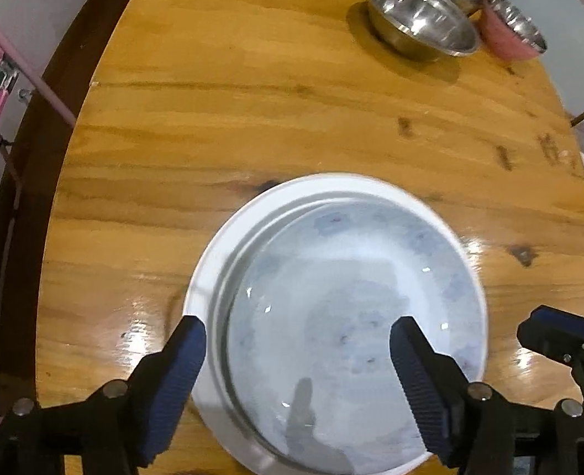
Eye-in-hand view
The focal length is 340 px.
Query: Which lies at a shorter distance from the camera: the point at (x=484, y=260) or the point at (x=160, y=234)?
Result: The point at (x=160, y=234)
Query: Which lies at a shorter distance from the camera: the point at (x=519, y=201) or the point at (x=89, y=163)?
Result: The point at (x=89, y=163)
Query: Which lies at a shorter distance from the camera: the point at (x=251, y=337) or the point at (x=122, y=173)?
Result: The point at (x=251, y=337)
